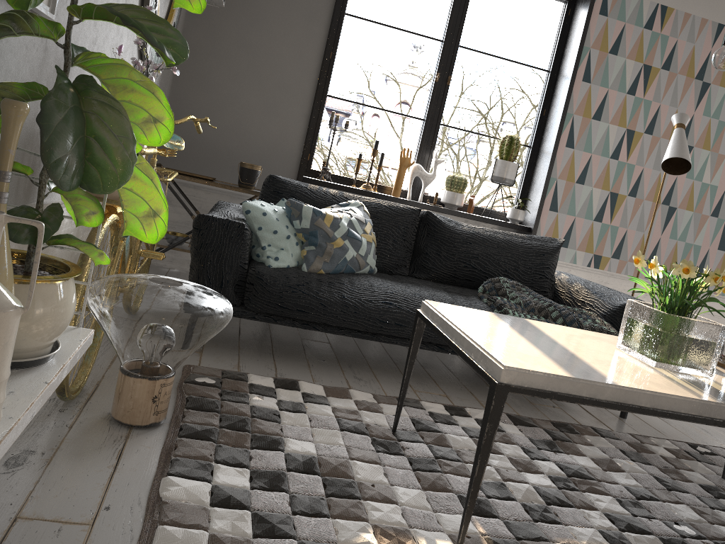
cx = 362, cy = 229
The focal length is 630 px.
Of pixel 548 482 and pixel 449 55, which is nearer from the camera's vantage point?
pixel 548 482

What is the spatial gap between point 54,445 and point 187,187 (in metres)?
2.68

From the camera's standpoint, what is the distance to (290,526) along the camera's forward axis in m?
1.52

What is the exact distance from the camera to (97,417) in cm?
189

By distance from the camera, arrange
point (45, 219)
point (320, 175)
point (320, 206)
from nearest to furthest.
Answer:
point (45, 219)
point (320, 206)
point (320, 175)

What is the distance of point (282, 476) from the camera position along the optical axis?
1.75 metres

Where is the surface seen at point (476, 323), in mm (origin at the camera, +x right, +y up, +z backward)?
(365, -301, -2002)

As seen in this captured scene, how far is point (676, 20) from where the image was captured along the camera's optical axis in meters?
4.70

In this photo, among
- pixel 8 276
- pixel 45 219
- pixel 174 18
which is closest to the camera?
pixel 8 276

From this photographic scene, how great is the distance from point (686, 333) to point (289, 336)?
190 centimetres

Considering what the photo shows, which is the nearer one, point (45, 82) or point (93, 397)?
point (45, 82)

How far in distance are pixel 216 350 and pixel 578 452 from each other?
156 centimetres

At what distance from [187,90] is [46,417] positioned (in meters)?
2.74

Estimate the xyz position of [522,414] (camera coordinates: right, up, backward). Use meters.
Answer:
(0.72, -0.84, -2.82)

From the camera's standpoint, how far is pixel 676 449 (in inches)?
109

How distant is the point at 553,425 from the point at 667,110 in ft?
10.1

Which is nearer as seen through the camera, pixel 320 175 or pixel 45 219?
pixel 45 219

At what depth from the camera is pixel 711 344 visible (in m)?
1.95

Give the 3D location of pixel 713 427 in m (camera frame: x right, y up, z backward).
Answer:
(1.88, -1.06, -3.35)

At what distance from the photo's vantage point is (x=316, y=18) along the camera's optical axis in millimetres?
4218

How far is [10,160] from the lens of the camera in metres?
0.96

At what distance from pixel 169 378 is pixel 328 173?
2.70 meters

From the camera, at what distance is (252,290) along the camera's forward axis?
8.84 feet
